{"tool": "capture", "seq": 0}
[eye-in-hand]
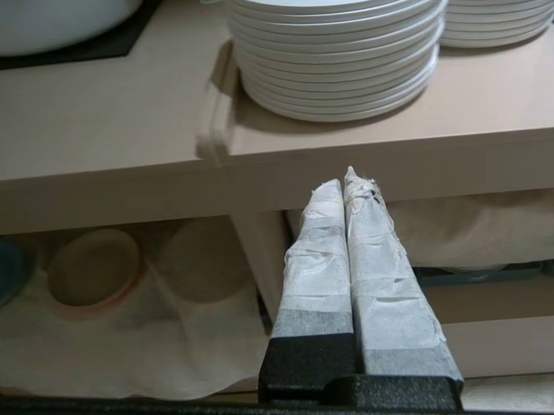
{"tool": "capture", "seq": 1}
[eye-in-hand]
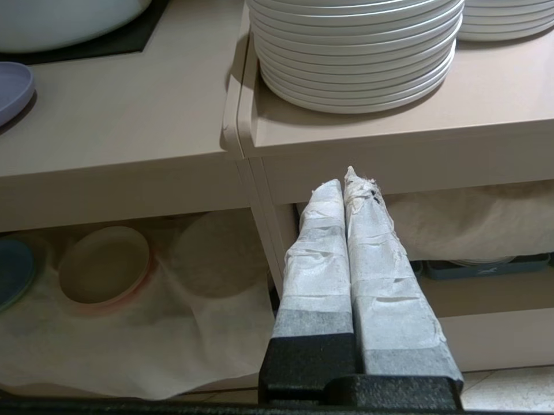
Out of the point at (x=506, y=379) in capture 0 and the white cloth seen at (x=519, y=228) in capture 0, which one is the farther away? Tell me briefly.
Farther: the point at (x=506, y=379) in capture 0
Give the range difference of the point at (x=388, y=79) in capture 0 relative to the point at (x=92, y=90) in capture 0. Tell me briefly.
Just about -17 cm.
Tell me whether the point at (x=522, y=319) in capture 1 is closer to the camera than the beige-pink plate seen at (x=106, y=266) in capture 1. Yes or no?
Yes.
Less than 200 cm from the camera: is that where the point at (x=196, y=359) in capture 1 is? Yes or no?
Yes.
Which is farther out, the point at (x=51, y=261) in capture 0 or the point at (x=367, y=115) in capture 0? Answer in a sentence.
The more distant is the point at (x=51, y=261) in capture 0.
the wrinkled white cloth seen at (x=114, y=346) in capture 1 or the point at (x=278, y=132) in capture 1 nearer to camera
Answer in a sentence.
That's the point at (x=278, y=132) in capture 1.
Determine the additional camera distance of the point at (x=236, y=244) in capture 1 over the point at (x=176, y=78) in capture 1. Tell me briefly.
Around 31 cm, I think.
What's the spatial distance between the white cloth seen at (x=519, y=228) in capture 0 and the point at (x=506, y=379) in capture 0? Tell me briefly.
About 59 cm, straight-line.
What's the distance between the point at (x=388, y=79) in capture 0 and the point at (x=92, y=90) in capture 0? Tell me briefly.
Around 40 cm.
